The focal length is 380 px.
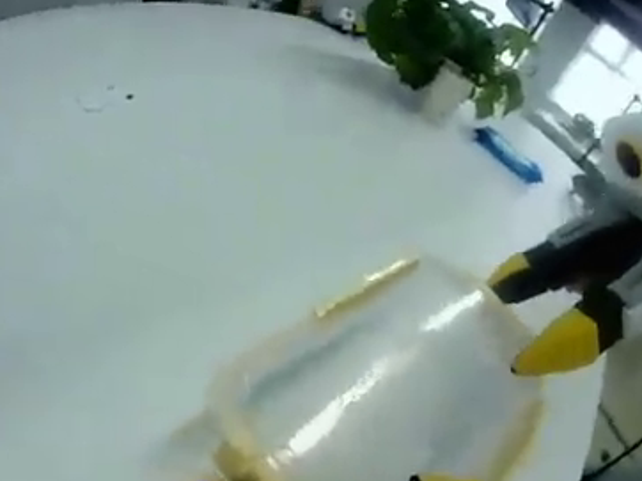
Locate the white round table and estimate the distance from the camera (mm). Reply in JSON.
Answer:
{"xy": [9, 274], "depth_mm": 175}

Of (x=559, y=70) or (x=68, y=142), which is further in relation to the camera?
(x=559, y=70)

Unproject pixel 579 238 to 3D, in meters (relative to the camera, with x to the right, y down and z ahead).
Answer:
(0.171, -0.009, 0.210)

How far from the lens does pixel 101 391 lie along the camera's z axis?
156 millimetres

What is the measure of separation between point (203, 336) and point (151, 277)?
5.2cm

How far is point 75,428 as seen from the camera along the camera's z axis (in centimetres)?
13.7

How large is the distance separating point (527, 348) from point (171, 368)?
19.1 centimetres

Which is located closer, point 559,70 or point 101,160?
point 101,160

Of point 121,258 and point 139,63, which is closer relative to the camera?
point 121,258

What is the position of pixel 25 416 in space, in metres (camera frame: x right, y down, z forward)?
(-0.148, 0.078, 0.128)

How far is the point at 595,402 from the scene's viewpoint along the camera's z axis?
313 mm

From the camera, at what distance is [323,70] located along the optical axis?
680 mm

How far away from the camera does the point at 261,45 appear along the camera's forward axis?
0.683 metres

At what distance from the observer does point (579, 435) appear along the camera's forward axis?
266mm

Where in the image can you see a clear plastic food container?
(373, 389)

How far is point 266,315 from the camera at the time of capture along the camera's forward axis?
23.2 centimetres

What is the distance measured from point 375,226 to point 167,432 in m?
0.254

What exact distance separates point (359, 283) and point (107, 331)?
0.598ft

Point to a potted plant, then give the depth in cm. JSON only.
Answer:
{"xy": [446, 39], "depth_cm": 59.2}

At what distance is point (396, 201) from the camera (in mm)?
404
